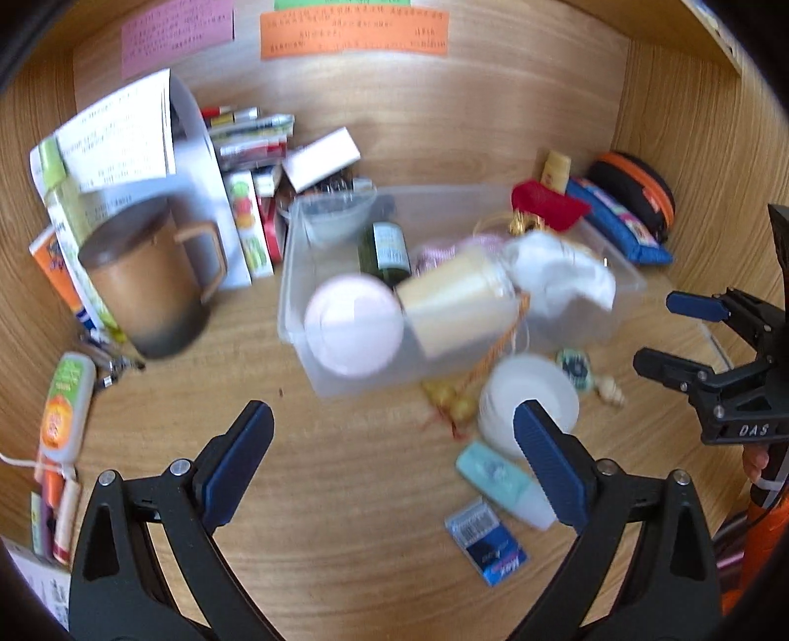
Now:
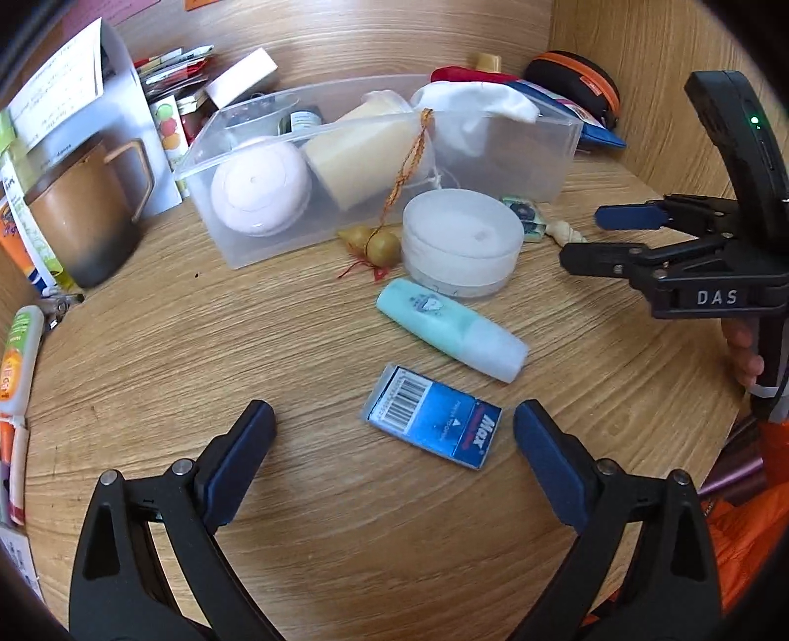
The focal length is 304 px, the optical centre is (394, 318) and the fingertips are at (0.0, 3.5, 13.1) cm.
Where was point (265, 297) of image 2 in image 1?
[355, 436]
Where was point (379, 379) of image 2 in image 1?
[450, 521]
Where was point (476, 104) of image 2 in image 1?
[564, 275]
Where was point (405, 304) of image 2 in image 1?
[479, 469]
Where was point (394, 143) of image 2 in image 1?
[491, 322]
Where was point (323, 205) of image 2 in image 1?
[410, 354]
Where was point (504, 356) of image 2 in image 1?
[543, 515]
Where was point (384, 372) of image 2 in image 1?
[455, 516]
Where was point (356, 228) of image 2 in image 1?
[442, 384]
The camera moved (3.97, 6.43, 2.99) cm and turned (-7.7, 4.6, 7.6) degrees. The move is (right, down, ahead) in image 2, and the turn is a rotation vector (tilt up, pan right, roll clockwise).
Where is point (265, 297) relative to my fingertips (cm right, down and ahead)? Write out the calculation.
Same point in image 1: (355, 436)
Lens distortion: too large to triangulate
Depth ≈ 15.5 cm
Right of the camera ≈ -7.0 cm
Down from the camera ≈ -1.2 cm
From the fingertips = (right, down, depth) - fingertips = (-7.0, -1.2, 15.5) - (0.0, 3.5, 13.1) = (-7.0, -4.7, 2.4) cm
Would closing now pinch that exact spot? no
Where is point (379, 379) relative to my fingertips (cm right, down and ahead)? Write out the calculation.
Same point in image 1: (450, 521)
Lens distortion: too large to triangulate
Depth ≈ 12.0 cm
Right of the camera = (x - centre x) · depth / focal length = (379 - 394) · 12.0 / 304 = -0.6 cm
Down from the camera = (y - centre y) · depth / focal length = (379 - 318) · 12.0 / 304 = 2.4 cm
From the fingertips = (right, down, depth) - fingertips = (-0.6, 2.4, 12.0) - (0.0, 3.5, 13.1) = (-0.6, -1.1, -1.1) cm
Would closing now pinch that exact spot? maybe
